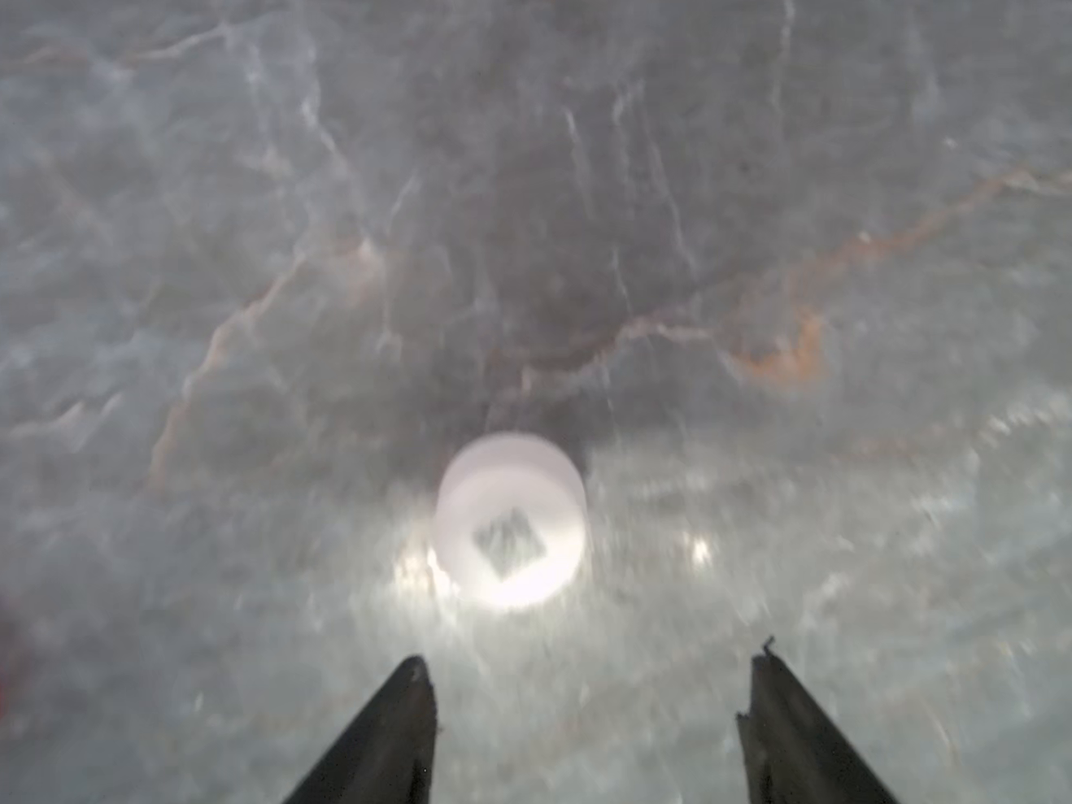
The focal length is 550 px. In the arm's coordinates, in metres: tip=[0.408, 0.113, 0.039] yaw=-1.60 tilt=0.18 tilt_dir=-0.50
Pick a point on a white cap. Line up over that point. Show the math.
White cap: pixel (512, 521)
Where the gripper would land: (580, 596)
Error right in the picture ≈ -0.013 m
Error up in the picture ≈ 0.026 m
Picture right, in the arm's axes = (cos(yaw), sin(yaw)) = (cos(-1.60), sin(-1.60)) = (-0.029, -1.000)
Picture up, in the arm's axes = (-sin(yaw), cos(yaw)) = (1.000, -0.029)
Move = error right × picture right + error up × picture up = -0.013 × (-0.029, -1.000) + 0.026 × (1.000, -0.029) = (0.026, 0.012) m
Target = tip + move = (0.408, 0.113) + (0.026, 0.012) = (0.434, 0.125) m
Length of the move = √(0.026² + 0.012²) = 0.029 m
Lined up before moving (within 0.02 m)? 0.029 ≥ 0.02, so no
